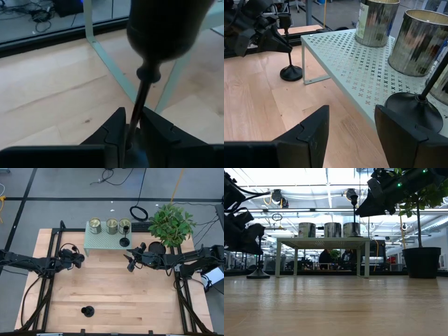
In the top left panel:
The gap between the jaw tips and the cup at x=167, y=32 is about 6.5 centimeters.
